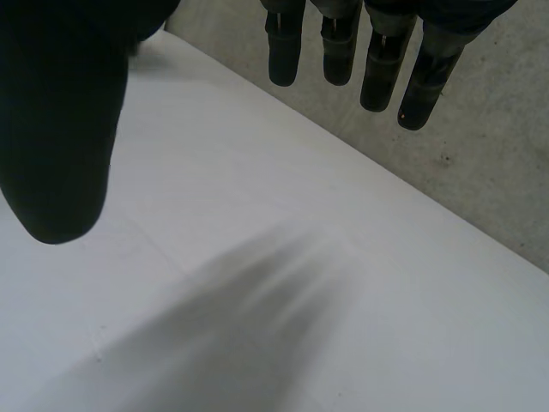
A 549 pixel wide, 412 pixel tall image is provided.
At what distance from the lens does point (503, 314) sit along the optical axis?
0.376 metres

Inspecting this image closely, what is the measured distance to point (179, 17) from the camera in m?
0.887

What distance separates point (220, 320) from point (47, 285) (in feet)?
0.342

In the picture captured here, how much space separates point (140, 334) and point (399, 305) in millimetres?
229

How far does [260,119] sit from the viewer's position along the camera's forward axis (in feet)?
1.953

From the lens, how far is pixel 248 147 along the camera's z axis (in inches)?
18.39

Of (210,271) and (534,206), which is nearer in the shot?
(210,271)

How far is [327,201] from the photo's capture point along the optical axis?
430 mm

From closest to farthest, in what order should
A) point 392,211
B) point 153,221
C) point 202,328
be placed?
1. point 202,328
2. point 153,221
3. point 392,211

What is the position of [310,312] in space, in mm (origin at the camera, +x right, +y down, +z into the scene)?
(30, 85, 261)

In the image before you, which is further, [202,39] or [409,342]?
[202,39]

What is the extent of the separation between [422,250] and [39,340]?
40.8cm

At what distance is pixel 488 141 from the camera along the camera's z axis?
0.578 metres

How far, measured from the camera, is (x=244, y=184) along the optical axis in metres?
0.376

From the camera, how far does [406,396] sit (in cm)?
23.1

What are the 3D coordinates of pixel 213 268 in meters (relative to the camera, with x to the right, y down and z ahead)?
(-0.044, 0.049, 0.257)

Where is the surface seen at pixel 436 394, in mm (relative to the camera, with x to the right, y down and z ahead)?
(119, 138, 241)

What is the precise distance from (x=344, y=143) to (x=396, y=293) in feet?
1.419

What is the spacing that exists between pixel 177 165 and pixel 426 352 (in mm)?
288

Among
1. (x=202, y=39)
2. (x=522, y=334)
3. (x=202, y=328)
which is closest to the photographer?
(x=202, y=328)

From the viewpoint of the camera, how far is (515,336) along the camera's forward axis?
34.7 centimetres

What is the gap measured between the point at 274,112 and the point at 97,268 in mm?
520

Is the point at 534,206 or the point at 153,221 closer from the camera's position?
the point at 153,221
